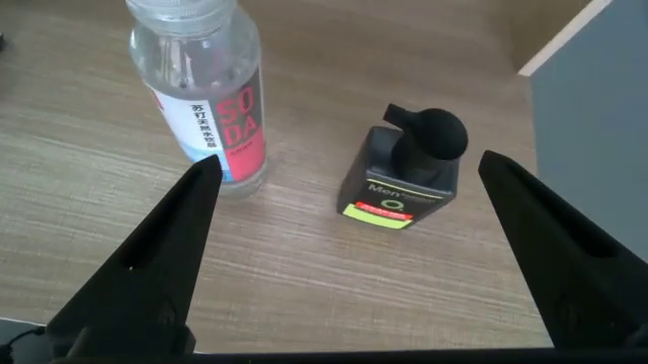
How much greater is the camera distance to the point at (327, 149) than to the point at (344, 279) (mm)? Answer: 44
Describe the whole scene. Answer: Two bottles stand on a light brown wood-grain surface, a clear one with a printed label on the left and a dark one with a black pump top to its right. Black gripper fingers reach in from the lower left and lower right. A flat grey surface fills the right edge of the view.
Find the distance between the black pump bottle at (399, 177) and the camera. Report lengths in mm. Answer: 216
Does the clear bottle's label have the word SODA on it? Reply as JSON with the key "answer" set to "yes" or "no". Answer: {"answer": "yes"}
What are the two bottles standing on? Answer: A wood-grain surface
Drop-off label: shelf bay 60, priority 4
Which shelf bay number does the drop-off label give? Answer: Bay 60
